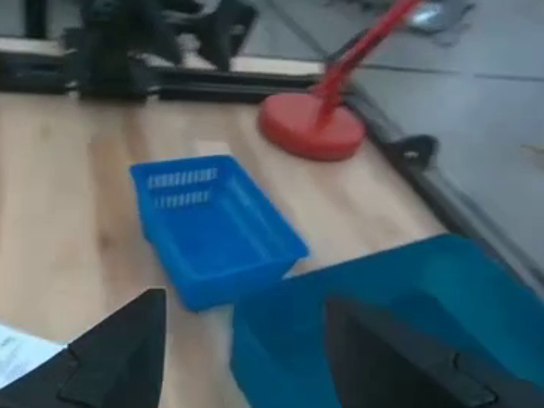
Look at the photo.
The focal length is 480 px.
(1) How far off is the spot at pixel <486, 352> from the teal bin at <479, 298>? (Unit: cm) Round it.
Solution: about 5 cm
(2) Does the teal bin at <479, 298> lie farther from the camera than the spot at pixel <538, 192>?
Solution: no
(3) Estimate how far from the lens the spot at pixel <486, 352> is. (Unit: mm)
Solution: about 464 mm
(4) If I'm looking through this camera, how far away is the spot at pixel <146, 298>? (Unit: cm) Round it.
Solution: about 10 cm
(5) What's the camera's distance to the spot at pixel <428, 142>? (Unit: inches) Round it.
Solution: about 28 in
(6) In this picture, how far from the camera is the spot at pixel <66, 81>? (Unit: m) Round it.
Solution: about 0.62 m
